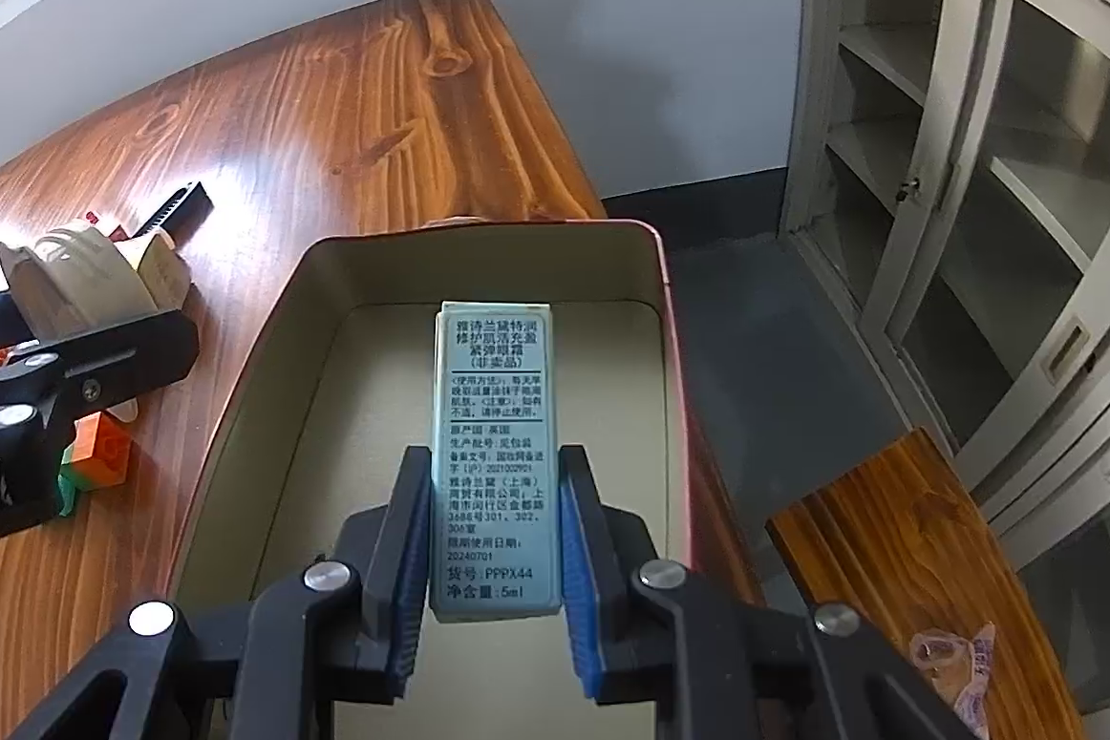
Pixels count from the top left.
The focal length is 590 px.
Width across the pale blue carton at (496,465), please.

1.0 inches

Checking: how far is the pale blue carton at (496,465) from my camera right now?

4.3 inches

